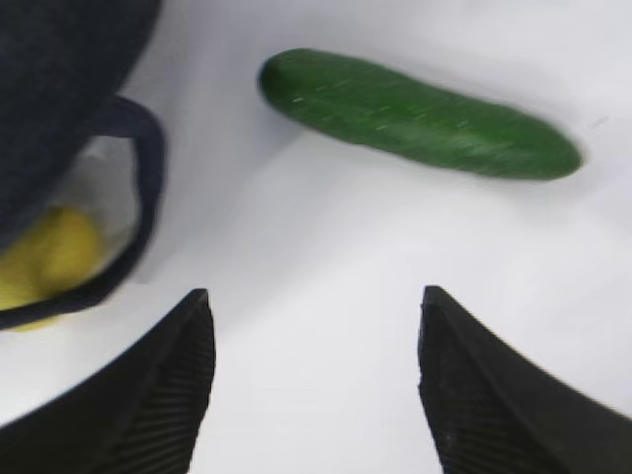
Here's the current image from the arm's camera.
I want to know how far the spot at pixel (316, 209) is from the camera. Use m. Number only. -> 0.285
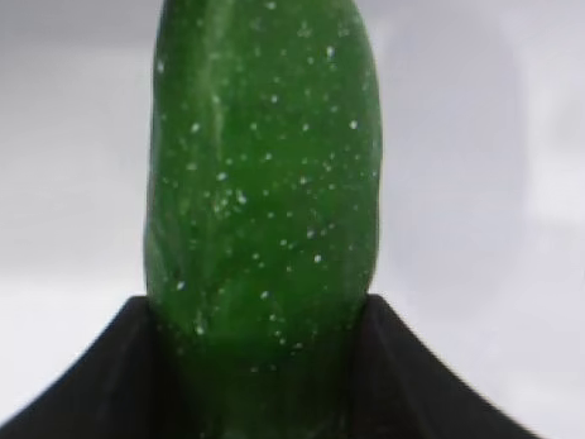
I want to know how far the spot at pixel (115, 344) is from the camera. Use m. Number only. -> 0.095
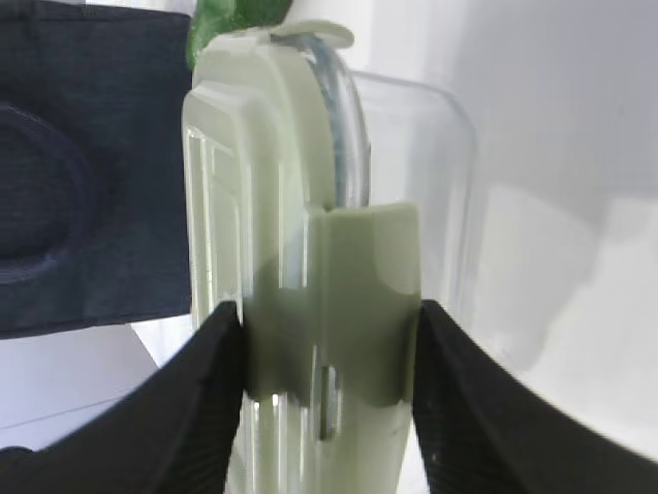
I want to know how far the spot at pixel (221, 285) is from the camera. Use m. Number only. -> 0.148
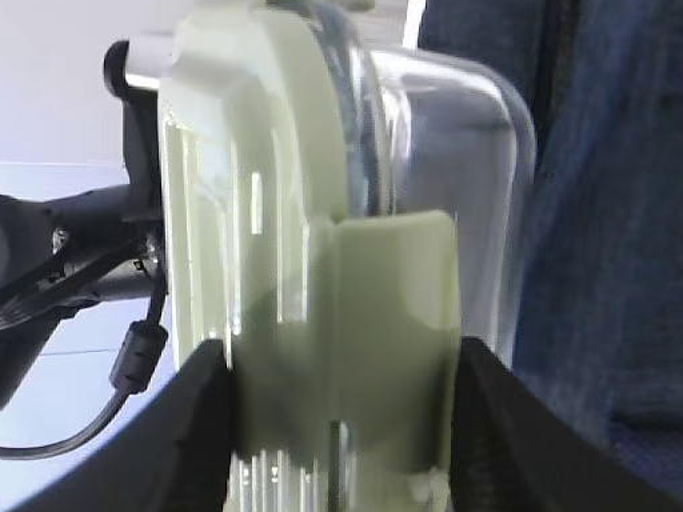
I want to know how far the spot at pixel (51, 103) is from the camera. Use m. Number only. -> 1.322
